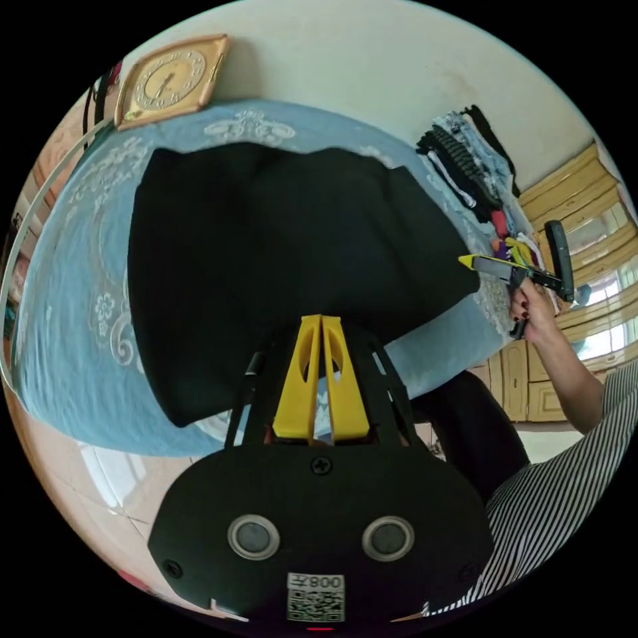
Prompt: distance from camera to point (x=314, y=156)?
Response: 289 millimeters

